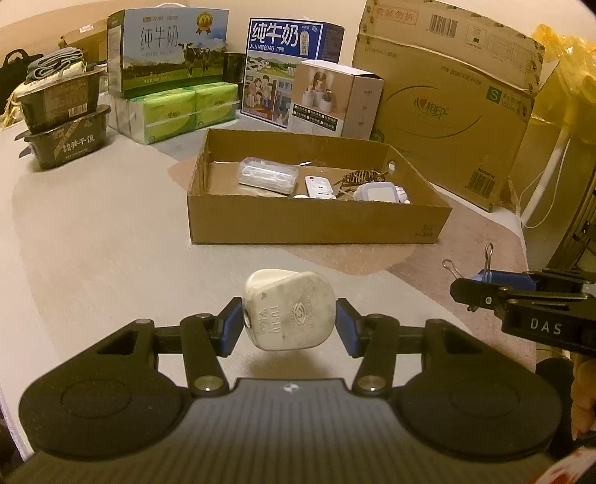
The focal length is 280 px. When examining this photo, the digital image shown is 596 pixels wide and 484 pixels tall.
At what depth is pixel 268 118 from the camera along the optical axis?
2.183 feet

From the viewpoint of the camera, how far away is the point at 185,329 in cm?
9.1

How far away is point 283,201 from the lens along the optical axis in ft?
0.93

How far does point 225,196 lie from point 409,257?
0.801 ft

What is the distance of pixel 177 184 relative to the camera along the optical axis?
0.40 m

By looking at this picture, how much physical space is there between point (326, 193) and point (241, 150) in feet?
0.55

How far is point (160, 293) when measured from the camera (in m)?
0.25

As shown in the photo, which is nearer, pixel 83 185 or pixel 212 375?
pixel 212 375

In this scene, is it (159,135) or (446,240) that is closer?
(446,240)

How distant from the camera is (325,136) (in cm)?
46.1

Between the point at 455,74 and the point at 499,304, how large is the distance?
1.584 ft

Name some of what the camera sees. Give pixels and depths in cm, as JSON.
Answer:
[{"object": "white power plug", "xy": [288, 309], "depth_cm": 13.8}, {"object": "open cardboard tray", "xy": [317, 227], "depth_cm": 31.4}, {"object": "small white box", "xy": [335, 98], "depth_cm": 45.4}, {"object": "tray stand milk cartons", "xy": [167, 48], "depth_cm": 45.3}, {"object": "large cardboard box", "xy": [447, 101], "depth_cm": 44.1}]

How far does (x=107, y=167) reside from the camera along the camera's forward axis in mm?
414

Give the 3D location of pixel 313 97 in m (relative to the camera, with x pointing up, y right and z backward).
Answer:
(0.265, 0.043, -0.484)

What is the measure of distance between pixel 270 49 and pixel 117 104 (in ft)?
1.26

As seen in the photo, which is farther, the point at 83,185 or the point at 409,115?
the point at 409,115

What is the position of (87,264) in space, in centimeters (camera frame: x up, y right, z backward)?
(-3.2, -22.8, -25.0)

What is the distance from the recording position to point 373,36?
0.46 metres
